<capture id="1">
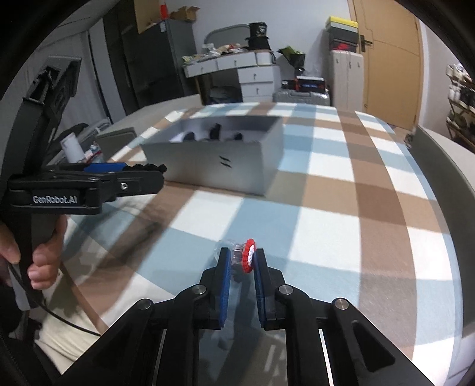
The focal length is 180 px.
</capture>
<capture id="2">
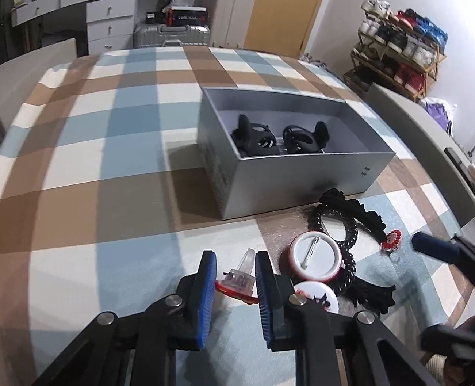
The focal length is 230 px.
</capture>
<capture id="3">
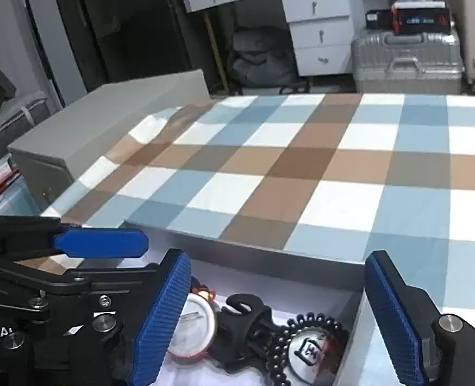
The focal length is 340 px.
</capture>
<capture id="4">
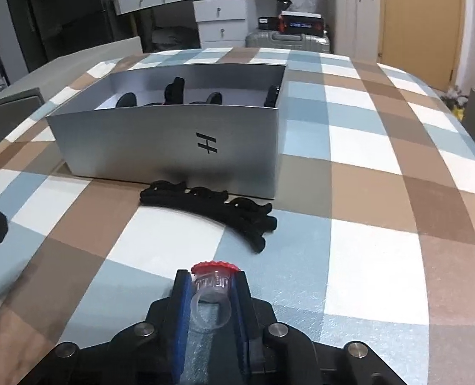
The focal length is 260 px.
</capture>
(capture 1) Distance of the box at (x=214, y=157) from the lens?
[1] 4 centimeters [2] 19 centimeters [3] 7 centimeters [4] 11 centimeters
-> 2
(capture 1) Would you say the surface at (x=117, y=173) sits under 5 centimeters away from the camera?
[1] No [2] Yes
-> 1
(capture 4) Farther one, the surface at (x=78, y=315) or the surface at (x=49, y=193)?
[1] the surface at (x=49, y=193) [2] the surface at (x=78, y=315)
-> 1
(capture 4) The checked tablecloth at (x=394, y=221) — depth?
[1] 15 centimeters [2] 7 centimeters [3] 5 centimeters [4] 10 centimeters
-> 1
